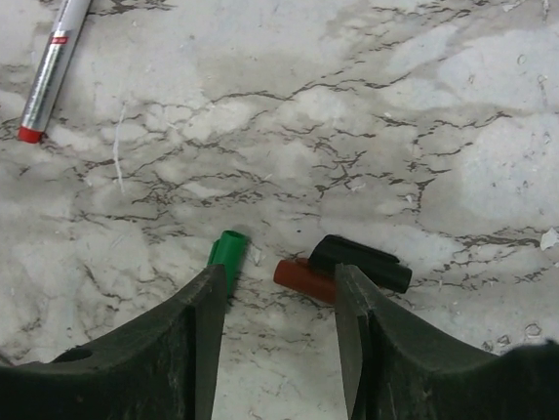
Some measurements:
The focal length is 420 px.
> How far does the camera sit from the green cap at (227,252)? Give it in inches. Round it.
approx. 7 inches
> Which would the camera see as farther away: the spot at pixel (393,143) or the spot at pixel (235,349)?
the spot at pixel (235,349)
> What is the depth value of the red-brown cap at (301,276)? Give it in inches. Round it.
approx. 7 inches
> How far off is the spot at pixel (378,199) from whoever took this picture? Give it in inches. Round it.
approx. 7 inches
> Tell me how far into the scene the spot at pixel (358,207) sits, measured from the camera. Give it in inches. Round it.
approx. 7 inches
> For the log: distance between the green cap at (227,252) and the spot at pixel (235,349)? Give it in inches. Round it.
approx. 2 inches
